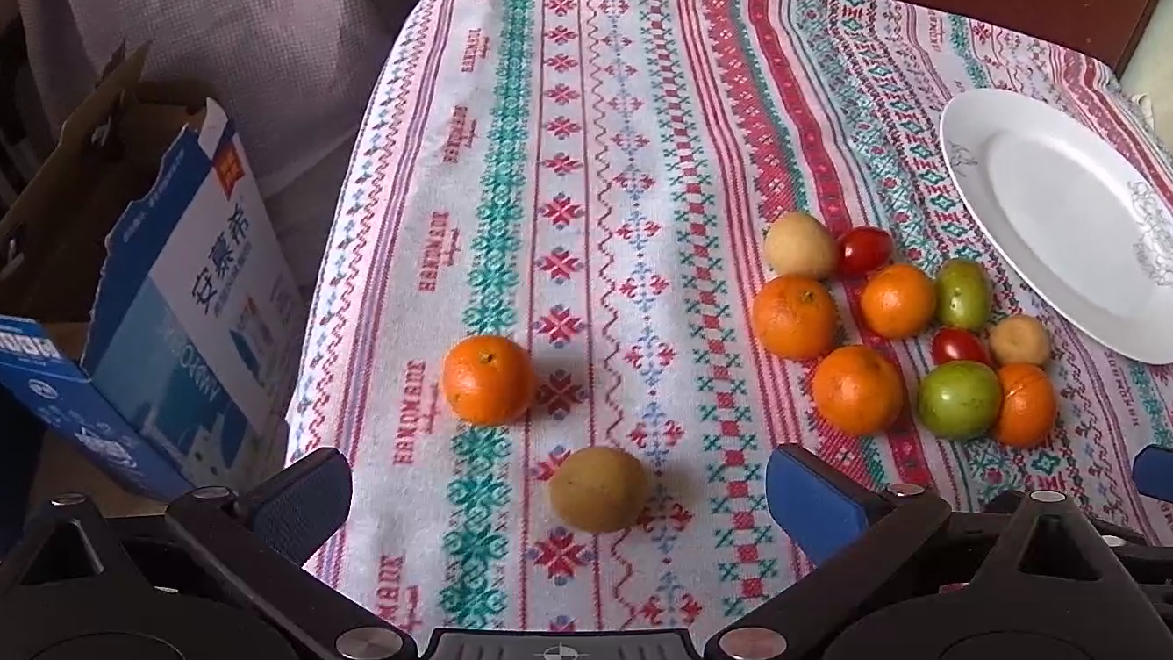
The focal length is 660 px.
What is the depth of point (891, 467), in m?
0.206
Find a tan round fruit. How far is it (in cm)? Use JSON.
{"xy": [597, 491], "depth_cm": 17.8}
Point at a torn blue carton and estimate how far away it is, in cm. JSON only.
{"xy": [134, 301], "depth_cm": 34.8}
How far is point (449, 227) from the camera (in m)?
0.262
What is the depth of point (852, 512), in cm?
9.7
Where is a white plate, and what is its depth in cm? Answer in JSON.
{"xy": [1055, 198], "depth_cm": 29.8}
